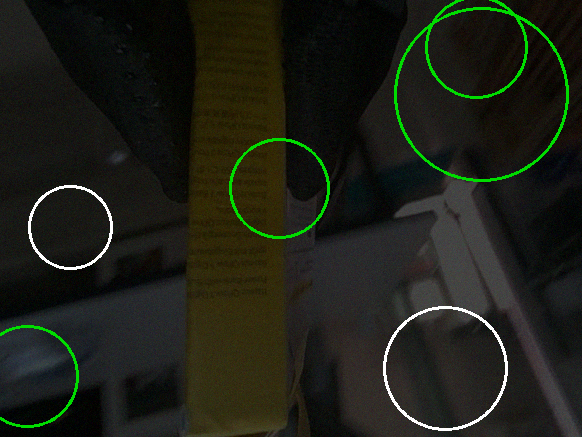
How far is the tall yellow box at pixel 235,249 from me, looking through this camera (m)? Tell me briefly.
Close to 0.069 meters.
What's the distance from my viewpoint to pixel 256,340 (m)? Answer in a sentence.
Its depth is about 0.070 meters.
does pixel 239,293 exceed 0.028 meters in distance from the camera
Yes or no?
Yes
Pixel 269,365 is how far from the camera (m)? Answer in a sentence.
I'd estimate 0.071 meters.
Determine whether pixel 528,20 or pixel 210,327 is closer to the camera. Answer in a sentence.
Pixel 210,327 is closer.
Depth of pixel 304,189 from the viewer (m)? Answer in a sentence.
It's 0.084 meters away.
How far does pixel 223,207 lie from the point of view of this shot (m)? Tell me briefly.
About 0.069 meters from the camera.
